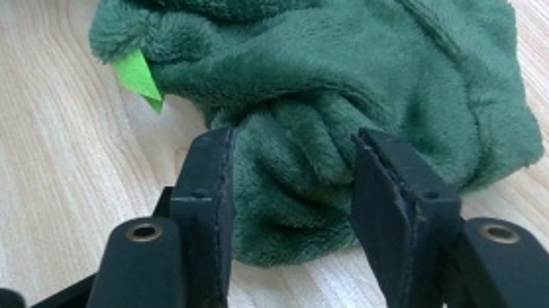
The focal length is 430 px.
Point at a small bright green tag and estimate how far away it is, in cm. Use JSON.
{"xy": [138, 77], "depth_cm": 12.7}
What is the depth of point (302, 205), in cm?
12.1
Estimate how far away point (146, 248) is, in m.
0.064
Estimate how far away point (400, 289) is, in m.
0.075
